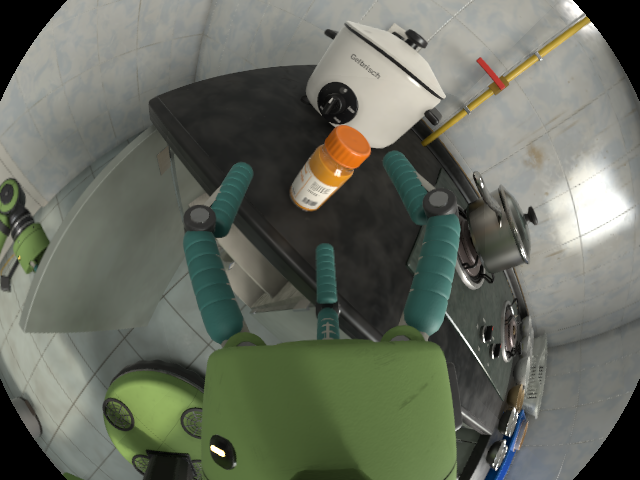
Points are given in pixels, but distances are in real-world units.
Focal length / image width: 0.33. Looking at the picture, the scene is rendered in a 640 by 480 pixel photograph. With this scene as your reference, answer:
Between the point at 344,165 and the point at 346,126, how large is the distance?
0.125ft

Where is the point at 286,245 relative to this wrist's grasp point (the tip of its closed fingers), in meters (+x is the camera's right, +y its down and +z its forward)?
(-0.035, 0.029, 0.087)

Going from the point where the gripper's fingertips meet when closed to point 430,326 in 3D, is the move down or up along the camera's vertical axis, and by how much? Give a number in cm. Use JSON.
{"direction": "down", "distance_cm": 4.9}

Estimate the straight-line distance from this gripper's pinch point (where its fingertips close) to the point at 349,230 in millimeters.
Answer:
143

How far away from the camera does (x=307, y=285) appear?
21.8 cm

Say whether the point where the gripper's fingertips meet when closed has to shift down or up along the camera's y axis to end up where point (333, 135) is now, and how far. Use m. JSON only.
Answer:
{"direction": "up", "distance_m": 0.063}

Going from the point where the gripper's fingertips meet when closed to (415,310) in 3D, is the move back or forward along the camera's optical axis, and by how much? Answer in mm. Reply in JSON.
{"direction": "back", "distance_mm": 72}

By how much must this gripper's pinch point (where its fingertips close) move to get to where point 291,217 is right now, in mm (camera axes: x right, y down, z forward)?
(-32, -2, 104)

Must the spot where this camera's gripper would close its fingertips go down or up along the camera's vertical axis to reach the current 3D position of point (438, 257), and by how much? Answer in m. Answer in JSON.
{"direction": "down", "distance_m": 0.029}

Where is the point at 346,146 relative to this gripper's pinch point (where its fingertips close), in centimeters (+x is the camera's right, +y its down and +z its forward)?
(2.1, -5.2, 2.8)

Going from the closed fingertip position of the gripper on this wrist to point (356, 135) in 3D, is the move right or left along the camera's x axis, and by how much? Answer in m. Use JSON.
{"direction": "right", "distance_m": 0.032}

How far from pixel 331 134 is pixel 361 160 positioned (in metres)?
0.034

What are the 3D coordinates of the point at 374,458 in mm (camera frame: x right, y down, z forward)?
(9, 38, 21)

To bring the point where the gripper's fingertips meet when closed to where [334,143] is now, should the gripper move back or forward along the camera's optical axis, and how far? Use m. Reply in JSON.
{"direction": "forward", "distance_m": 0.032}

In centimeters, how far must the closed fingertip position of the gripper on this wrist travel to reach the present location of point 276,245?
9.8

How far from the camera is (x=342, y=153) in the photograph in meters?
0.161

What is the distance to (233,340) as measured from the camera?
5.3cm

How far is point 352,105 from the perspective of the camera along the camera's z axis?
0.868 feet

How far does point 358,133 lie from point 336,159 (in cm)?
3.7

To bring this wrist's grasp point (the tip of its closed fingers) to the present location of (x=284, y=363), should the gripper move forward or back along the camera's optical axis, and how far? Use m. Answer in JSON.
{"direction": "back", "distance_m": 0.094}
